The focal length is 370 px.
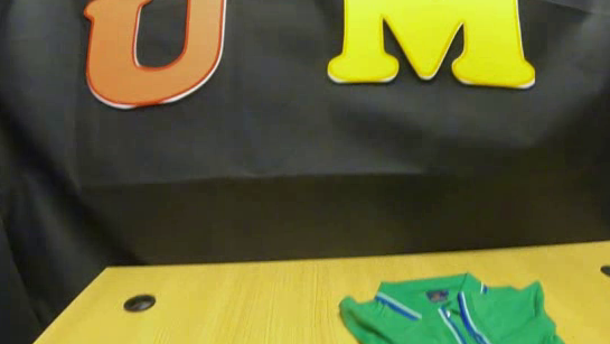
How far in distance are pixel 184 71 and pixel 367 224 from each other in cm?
44.1

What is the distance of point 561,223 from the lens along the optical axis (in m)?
0.59

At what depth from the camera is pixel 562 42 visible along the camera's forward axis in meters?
0.51

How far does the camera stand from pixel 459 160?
1.892 feet

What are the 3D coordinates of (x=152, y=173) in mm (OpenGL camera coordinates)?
(-274, 7, -607)

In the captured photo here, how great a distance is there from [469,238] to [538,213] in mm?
160

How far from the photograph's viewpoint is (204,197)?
0.61m

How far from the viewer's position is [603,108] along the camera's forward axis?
0.50m

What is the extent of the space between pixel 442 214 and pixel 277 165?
30.7 cm

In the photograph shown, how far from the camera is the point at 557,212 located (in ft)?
1.92

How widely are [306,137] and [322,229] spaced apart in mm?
184

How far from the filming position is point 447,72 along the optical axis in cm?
54.6

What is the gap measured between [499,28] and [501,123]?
0.20 meters

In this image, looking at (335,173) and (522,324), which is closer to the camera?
(522,324)

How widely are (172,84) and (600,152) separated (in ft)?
2.63

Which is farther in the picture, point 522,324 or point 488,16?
point 488,16

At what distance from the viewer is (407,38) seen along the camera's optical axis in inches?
21.23

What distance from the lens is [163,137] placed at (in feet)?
1.94

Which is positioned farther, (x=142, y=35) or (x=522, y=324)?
(x=142, y=35)

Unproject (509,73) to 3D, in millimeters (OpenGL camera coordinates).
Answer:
(348, 215, -539)

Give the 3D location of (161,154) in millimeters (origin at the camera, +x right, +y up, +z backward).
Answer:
(-252, 44, -599)
